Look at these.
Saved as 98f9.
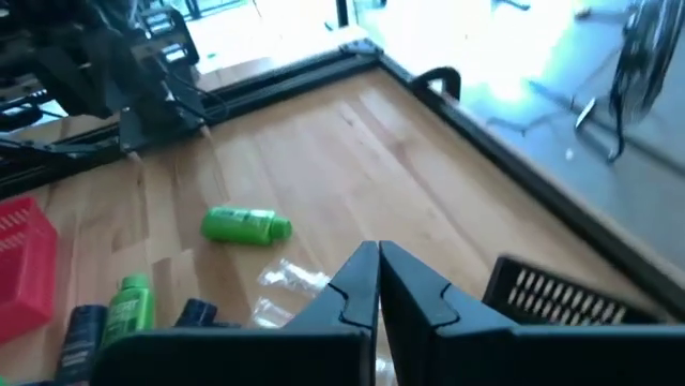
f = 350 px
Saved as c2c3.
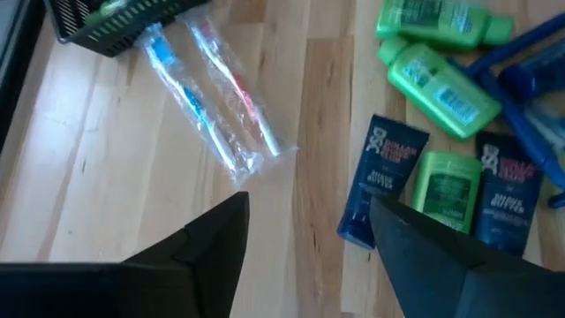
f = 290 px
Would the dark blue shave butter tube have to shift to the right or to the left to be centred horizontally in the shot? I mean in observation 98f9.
Right

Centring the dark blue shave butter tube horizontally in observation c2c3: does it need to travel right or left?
Left

